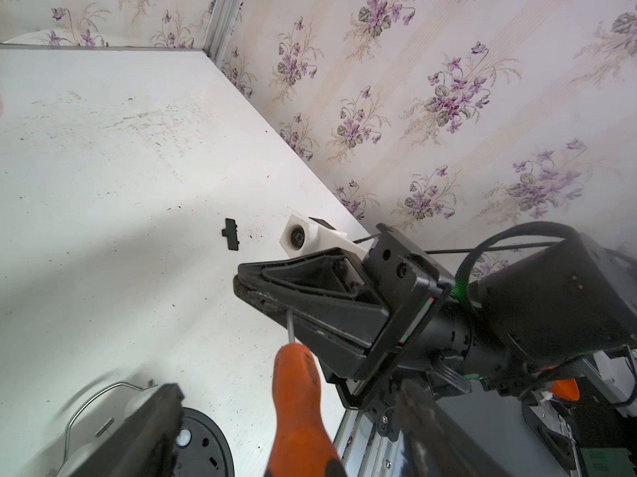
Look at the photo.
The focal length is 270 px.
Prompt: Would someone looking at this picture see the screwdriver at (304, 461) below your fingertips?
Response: Yes.

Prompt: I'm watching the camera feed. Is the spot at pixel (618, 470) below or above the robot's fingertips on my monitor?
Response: Below.

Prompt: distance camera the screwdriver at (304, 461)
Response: 0.072 m.

